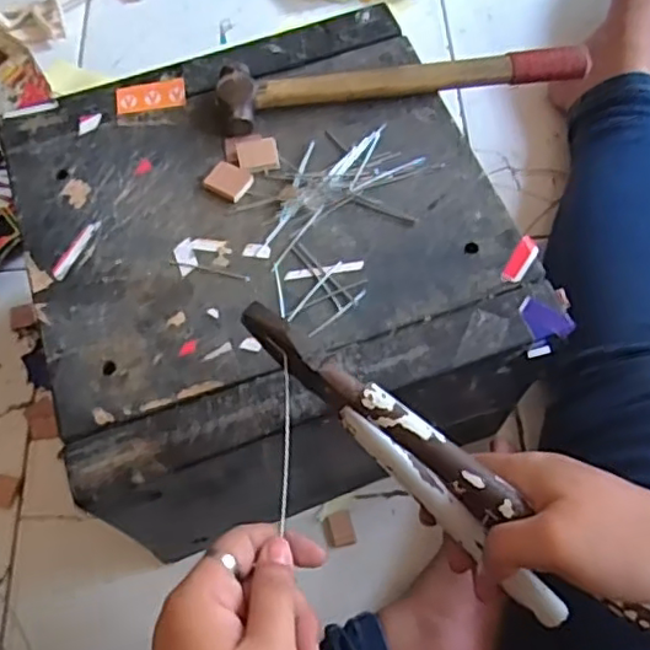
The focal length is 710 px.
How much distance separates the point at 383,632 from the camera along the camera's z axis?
476mm

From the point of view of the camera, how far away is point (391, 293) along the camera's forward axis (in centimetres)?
40.4

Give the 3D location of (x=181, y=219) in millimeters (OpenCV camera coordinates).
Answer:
(-87, -64, 430)

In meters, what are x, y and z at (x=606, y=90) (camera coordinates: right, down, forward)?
(0.251, -0.209, 0.637)

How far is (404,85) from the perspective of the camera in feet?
1.506

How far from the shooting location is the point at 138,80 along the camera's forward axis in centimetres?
47.8

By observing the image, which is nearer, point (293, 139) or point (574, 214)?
point (293, 139)

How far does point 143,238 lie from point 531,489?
0.850ft

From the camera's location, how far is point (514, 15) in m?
0.772

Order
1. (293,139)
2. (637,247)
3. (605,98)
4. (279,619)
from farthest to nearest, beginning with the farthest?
(605,98) > (637,247) > (293,139) > (279,619)

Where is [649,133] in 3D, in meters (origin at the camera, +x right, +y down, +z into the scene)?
(0.275, -0.163, 0.608)

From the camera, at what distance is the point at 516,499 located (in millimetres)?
311

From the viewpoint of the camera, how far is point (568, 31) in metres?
0.731

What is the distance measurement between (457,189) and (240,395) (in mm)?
181

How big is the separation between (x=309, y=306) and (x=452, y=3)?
1.785ft

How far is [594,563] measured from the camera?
0.279 m

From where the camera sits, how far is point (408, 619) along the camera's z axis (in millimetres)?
480

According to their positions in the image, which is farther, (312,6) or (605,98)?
(312,6)

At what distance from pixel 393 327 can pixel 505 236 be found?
0.089 m

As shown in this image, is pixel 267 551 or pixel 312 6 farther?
pixel 312 6

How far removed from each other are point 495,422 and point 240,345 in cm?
24.1

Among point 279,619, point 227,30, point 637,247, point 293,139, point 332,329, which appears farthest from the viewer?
point 227,30

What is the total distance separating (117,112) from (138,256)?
0.372ft
